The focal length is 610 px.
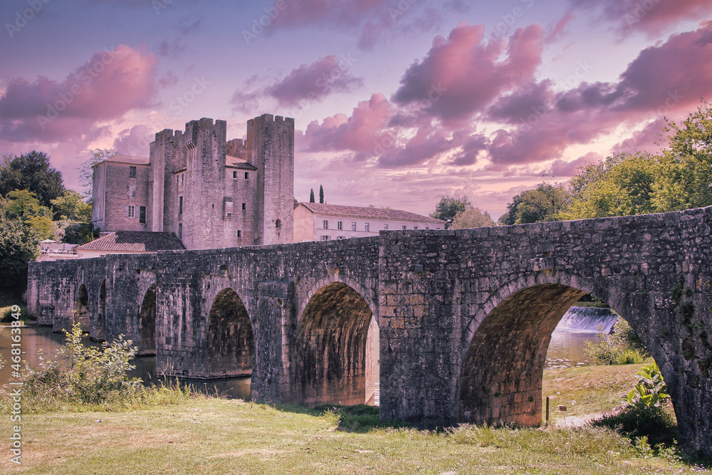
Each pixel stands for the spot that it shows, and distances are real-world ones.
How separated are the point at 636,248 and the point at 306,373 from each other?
11054 mm

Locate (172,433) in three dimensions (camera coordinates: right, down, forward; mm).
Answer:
(-3480, 3716, 11531)

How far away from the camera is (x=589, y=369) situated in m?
17.8

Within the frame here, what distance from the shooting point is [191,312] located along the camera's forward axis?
79.6 feet

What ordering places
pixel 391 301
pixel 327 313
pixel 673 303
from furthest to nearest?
pixel 327 313 → pixel 391 301 → pixel 673 303

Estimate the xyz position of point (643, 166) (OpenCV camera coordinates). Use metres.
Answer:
(21.34, -5.29, 45.12)

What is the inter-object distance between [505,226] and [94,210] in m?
58.6

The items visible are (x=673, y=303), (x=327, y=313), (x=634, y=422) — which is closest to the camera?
(x=673, y=303)

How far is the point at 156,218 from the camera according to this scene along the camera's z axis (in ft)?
187

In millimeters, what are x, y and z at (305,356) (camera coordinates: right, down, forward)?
(-1490, 3529, 18031)

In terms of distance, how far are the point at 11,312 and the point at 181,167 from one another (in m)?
18.7

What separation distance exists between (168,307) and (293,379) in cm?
971

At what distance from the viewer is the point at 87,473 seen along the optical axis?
8680mm

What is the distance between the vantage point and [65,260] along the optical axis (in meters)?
43.6

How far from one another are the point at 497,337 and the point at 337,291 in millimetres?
5813

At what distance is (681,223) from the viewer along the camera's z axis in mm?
8898

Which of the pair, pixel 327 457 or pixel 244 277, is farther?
pixel 244 277

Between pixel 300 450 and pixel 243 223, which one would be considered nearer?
pixel 300 450

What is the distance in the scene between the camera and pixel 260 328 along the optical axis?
61.7 feet

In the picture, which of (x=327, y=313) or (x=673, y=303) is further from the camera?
(x=327, y=313)

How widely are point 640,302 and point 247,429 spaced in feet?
25.2

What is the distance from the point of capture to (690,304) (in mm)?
8609

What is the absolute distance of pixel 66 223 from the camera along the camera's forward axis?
2763 inches
